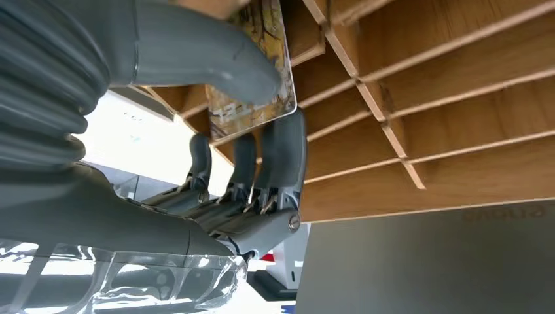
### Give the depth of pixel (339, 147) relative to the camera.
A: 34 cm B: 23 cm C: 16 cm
C

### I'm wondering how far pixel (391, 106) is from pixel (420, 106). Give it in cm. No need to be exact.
1 cm.

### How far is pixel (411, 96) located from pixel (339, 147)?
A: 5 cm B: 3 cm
A

